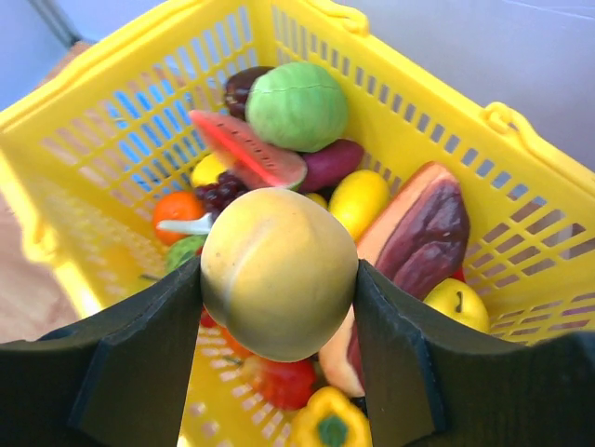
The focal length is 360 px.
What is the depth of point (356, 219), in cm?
34.7
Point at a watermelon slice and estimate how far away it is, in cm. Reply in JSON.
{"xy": [246, 150], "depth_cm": 35.6}
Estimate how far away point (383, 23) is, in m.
0.402
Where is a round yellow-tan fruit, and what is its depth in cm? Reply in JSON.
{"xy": [280, 252], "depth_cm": 11.8}
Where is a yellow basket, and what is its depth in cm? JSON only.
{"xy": [446, 112], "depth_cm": 28.9}
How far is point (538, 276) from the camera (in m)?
0.321
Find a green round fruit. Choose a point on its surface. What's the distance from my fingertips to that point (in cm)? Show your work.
Where the fingertips would meet: pixel (279, 268), depth ≈ 14.9 cm
Green round fruit: pixel (297, 104), depth ≈ 33.1 cm
Forward = object depth - fingertip depth = 33.1 - 14.9 = 18.2 cm
Right of the fingertips ≈ 0.9 cm
Down from the fingertips ≈ -12.6 cm
Straight-line distance = sqrt(forward^2 + right^2 + down^2) = sqrt(18.2^2 + 0.9^2 + (-12.6)^2) = 22.2 cm
